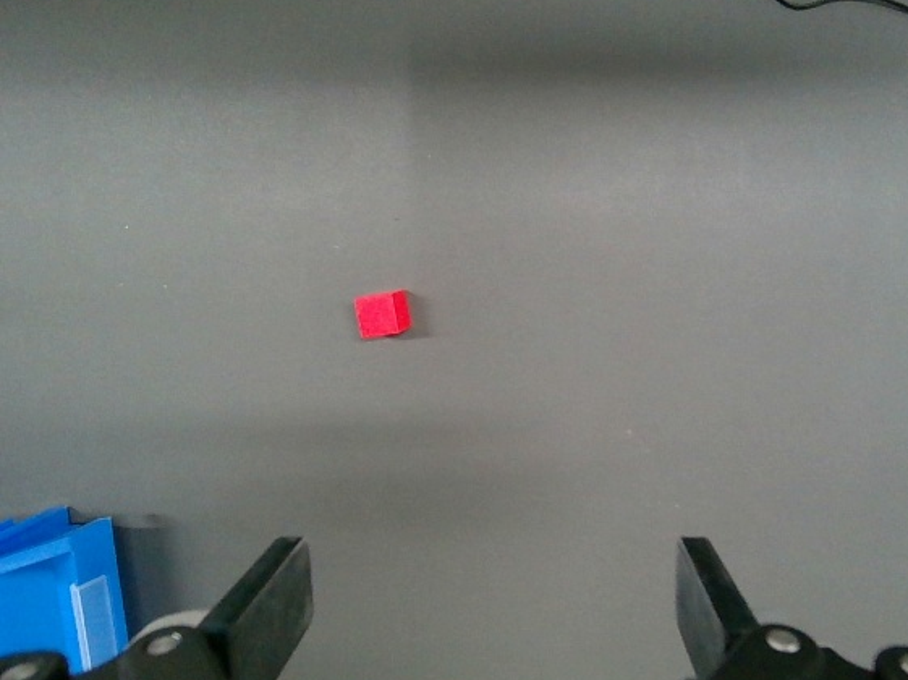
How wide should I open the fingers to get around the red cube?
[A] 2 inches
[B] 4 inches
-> A
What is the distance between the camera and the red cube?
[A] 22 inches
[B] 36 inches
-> A
